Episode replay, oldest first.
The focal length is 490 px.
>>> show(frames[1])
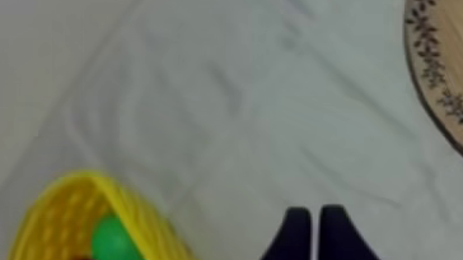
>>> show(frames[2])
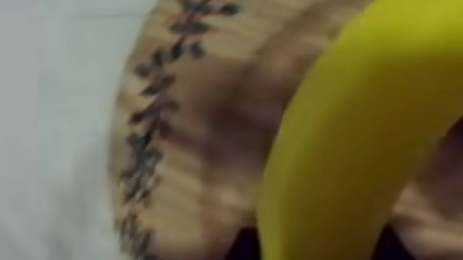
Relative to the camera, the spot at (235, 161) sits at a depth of 240 mm.
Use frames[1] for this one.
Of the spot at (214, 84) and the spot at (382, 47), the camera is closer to the spot at (382, 47).
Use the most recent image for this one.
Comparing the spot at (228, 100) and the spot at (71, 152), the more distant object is the spot at (71, 152).
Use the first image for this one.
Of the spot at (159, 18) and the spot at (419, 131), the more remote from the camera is the spot at (159, 18).
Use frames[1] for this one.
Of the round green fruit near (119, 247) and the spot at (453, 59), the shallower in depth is the spot at (453, 59).
